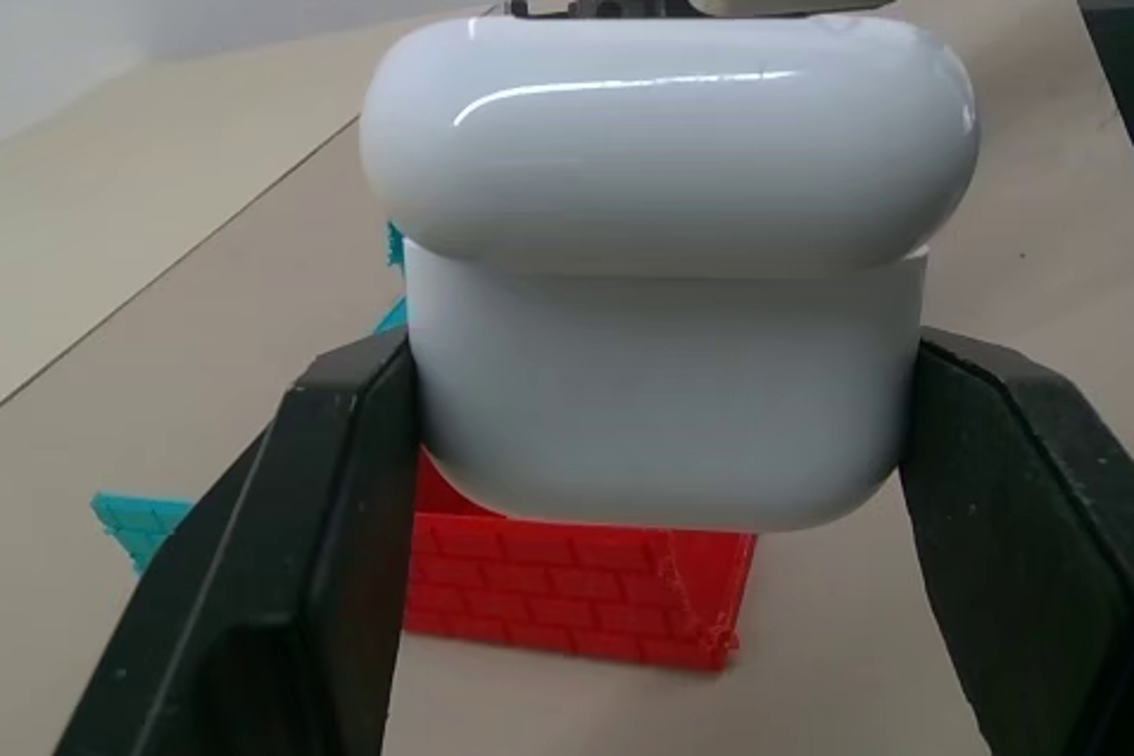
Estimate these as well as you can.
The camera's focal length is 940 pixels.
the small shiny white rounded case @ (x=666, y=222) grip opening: 47 millimetres
